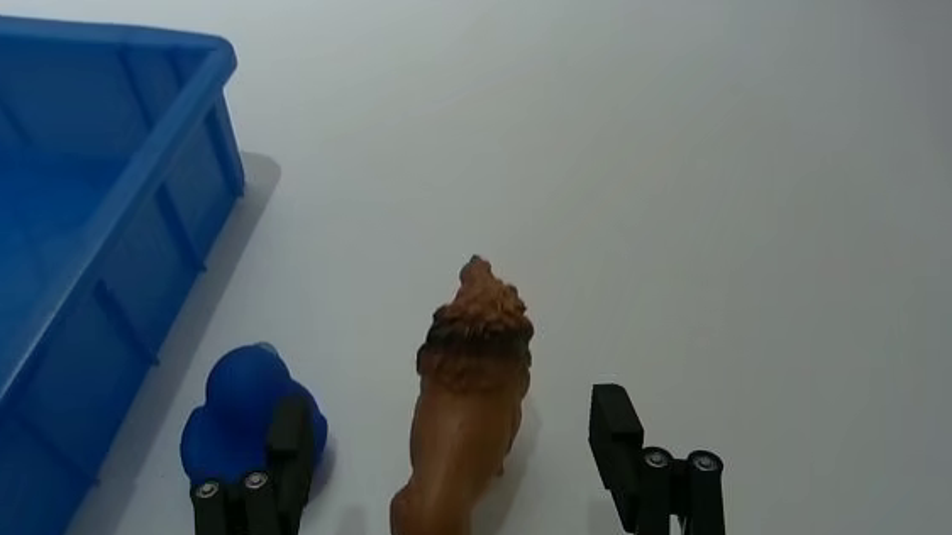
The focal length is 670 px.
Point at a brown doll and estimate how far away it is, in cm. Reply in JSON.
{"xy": [464, 403], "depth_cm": 18.3}
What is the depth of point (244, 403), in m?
0.202
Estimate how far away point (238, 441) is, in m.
0.207
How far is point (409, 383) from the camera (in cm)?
25.6
